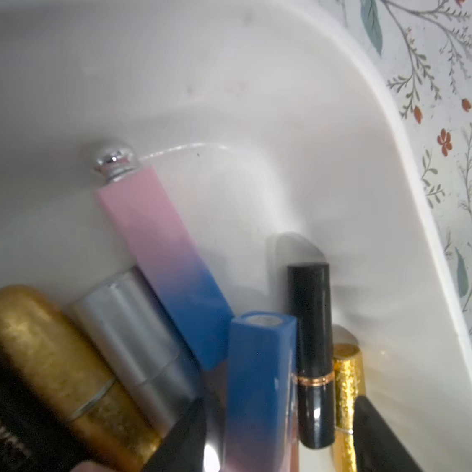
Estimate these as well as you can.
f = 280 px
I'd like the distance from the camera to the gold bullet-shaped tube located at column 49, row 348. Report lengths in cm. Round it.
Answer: Somewhere near 8cm.
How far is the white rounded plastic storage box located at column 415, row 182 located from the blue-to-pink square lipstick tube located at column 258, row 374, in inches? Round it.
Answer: Looks like 3in.
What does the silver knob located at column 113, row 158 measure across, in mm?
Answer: It's about 12mm across.
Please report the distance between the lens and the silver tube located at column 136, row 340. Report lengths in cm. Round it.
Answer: Looks like 9cm.
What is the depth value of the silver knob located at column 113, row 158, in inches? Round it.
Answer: Roughly 3in.
